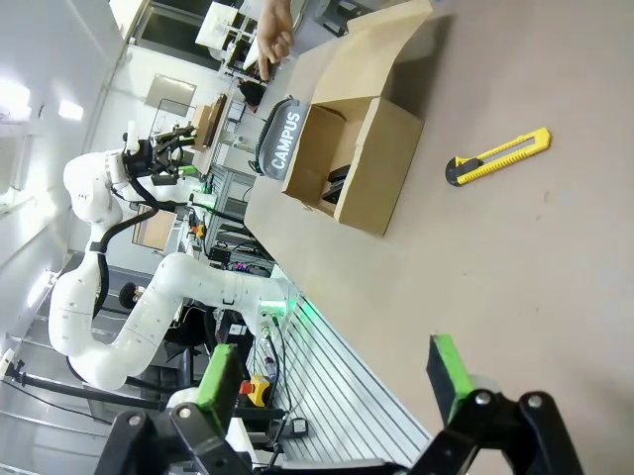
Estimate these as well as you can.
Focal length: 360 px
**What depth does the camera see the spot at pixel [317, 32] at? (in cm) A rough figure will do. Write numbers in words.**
Three hundred thirty-four centimetres

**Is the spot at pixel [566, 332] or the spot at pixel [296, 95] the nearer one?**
The spot at pixel [566, 332]

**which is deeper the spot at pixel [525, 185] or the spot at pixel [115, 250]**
The spot at pixel [115, 250]

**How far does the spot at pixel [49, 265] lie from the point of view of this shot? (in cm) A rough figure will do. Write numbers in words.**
Three hundred ninety-six centimetres

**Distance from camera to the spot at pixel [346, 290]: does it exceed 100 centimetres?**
No

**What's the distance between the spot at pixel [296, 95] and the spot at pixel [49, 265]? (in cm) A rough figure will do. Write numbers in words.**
Four hundred seventy-five centimetres

